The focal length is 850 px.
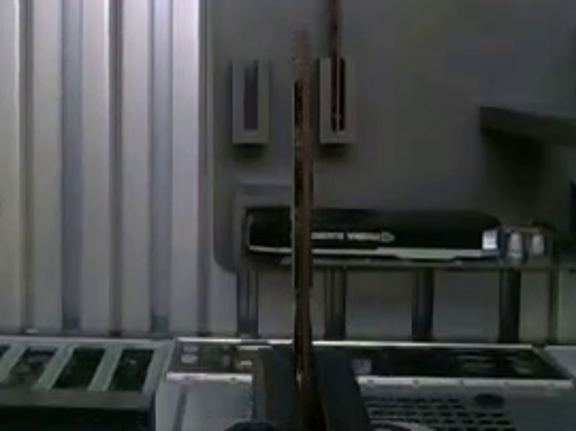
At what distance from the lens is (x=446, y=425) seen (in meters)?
0.298

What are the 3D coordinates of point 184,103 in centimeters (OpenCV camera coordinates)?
(-4.5, -4.9, 36.3)

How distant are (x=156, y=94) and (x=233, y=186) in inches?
2.05

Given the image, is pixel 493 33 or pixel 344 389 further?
pixel 493 33

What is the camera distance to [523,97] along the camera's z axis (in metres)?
0.369

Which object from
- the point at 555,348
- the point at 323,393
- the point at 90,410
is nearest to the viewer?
the point at 323,393

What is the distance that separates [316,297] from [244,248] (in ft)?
0.146

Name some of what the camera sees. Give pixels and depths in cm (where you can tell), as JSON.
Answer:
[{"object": "tray", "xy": [412, 126], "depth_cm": 36.8}, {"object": "ram", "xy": [301, 171]}]

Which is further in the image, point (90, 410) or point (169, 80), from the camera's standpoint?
point (169, 80)

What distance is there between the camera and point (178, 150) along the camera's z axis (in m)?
0.367

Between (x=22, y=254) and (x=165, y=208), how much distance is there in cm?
6.6

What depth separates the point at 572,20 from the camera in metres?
0.365

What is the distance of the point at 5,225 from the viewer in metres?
0.367

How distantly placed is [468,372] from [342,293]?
0.065 metres

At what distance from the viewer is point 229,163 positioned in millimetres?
365

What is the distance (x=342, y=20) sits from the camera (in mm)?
359

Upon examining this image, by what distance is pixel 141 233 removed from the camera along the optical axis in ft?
1.218

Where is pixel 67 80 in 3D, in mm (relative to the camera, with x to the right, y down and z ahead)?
(-96, -59, 359)
